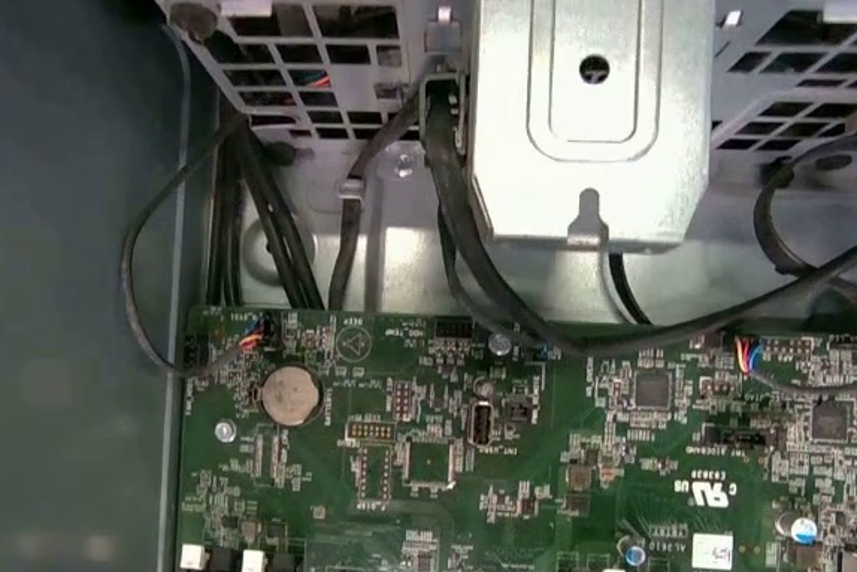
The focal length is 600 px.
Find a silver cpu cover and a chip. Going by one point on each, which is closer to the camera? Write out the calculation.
Silver cpu cover: at (589, 118), depth ≈ 12.2 cm
Chip: at (830, 417), depth ≈ 19.4 cm
Compare the depths: 12.2 < 19.4
Closer to the camera: silver cpu cover
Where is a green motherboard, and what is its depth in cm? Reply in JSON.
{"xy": [668, 507], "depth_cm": 19.8}
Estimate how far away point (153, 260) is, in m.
0.188
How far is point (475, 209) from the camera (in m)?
0.130
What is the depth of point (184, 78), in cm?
20.3
